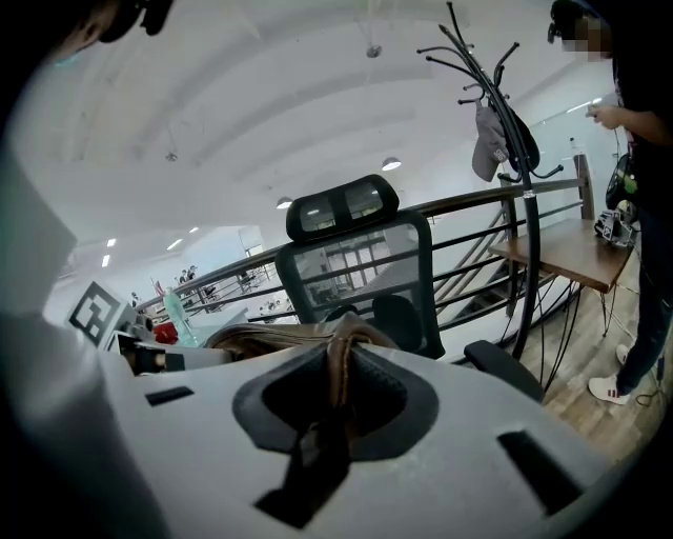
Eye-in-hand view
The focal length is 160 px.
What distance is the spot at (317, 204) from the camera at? Roughly 20.1in
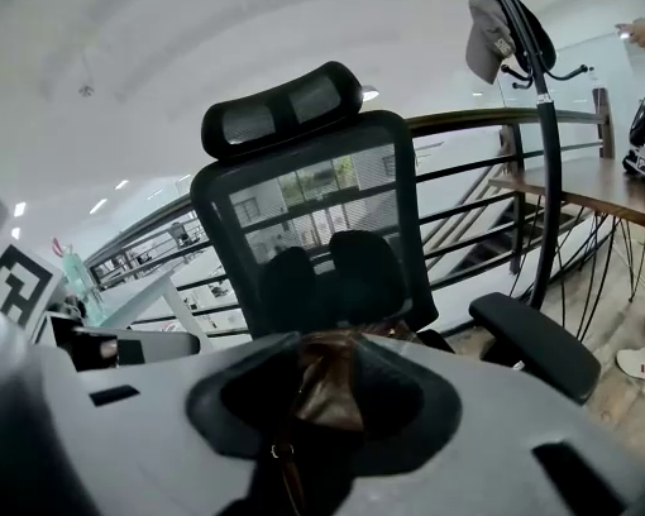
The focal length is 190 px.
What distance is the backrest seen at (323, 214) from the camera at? Roughly 15.3in
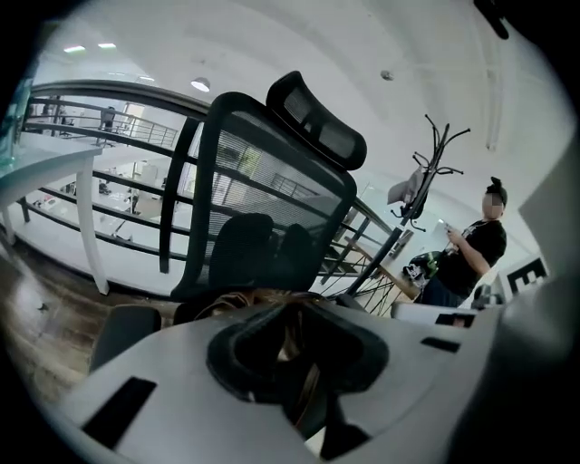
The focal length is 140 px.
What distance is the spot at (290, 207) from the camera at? Roughly 14.5in
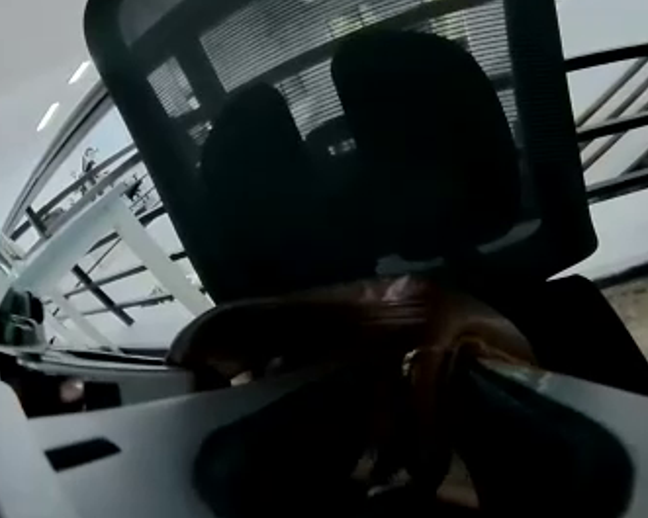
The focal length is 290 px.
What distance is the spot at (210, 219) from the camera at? Roughly 13.3in
